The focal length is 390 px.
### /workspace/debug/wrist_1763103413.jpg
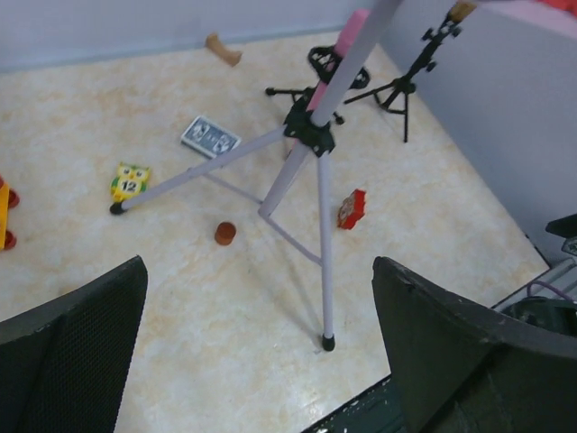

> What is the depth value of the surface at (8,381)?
0.063 m
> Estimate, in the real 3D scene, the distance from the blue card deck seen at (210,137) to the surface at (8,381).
0.638 m
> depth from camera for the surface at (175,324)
0.531 m
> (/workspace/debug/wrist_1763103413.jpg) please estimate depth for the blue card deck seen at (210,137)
0.673 m
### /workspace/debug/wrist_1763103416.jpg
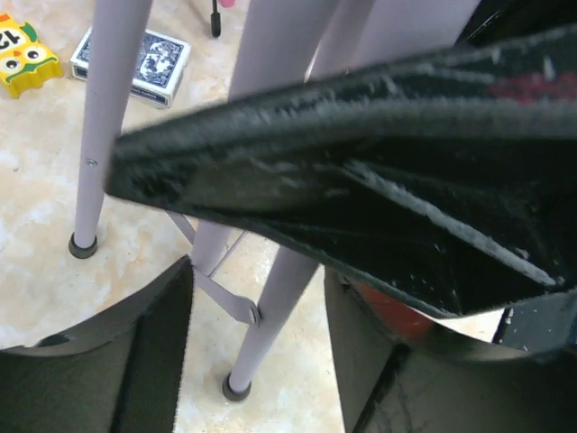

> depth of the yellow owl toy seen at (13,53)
0.306 m
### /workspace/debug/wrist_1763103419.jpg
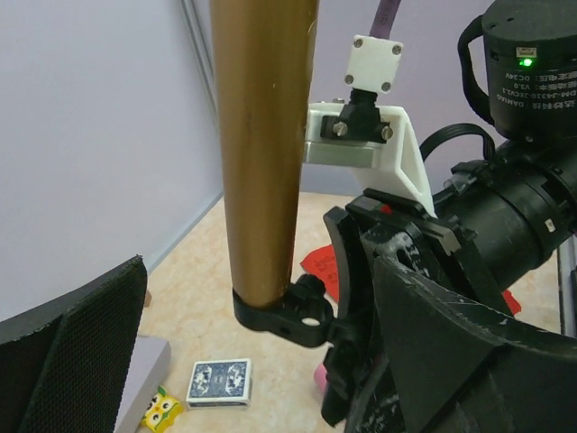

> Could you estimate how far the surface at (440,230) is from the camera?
0.162 m
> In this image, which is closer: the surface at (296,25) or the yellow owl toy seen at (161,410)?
the surface at (296,25)
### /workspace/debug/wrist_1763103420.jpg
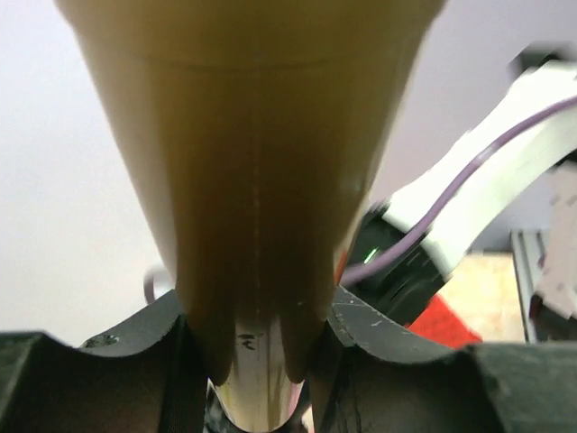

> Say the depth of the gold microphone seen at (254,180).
0.052 m
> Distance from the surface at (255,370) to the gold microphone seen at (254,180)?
0.056 m
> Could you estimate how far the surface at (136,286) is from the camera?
0.840 m
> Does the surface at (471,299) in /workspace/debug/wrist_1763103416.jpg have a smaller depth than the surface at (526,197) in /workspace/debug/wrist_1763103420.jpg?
yep
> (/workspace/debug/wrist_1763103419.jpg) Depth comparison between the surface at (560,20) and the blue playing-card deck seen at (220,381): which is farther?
the blue playing-card deck seen at (220,381)
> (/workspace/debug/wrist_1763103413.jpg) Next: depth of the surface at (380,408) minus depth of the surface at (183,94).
-0.150 m
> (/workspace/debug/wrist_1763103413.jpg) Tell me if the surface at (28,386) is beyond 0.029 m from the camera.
yep
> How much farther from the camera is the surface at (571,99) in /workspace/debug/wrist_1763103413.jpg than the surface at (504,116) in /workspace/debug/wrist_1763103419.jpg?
0.574 m
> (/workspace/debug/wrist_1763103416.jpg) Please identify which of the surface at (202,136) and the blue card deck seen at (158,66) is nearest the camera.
the surface at (202,136)
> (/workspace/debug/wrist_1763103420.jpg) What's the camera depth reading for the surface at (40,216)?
0.635 m
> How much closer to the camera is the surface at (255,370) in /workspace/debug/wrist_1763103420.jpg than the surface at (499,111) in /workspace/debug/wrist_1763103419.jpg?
0.099 m
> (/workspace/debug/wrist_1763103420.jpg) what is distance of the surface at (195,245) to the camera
0.063 m
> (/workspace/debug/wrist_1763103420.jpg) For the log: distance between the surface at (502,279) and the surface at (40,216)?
0.828 m
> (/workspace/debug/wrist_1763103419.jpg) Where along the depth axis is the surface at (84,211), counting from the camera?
0.682 m
